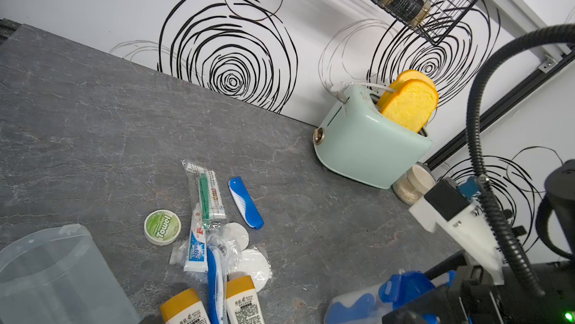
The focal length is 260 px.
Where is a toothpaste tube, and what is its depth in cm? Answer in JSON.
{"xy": [195, 264], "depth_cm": 32.1}
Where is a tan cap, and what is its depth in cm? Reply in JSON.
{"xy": [177, 303], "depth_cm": 28.8}
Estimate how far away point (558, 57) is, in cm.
65.2
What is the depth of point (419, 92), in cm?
50.9
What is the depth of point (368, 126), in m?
0.508
